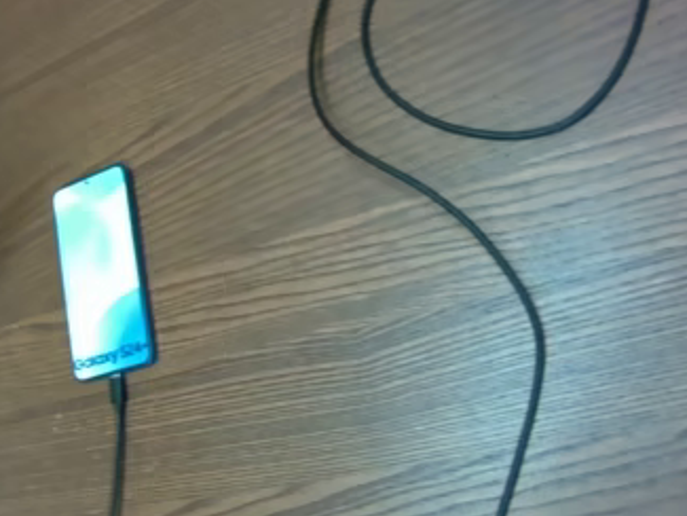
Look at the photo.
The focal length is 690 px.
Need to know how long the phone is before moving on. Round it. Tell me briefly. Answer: Estimated 16cm.
